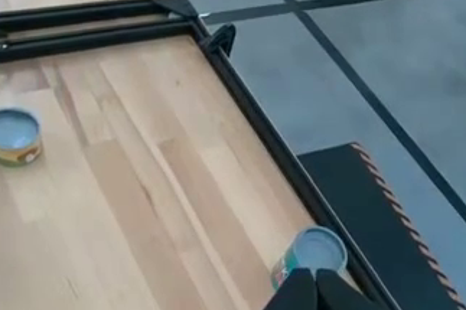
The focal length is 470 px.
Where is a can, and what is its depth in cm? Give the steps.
Pixel: (12, 137)
Edges: (8, 109), (15, 166)
Size in pixels = sqrt((15 - 8)^2 + (166 - 109)^2) = 57 px
Physical size ≈ 7.1 cm
Depth = focal length * physical size / size in pixels = 470 * 7.1 / 57 = 58.5 cm
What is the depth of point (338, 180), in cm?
184.6
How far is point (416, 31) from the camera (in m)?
2.62
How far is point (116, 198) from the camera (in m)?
0.57
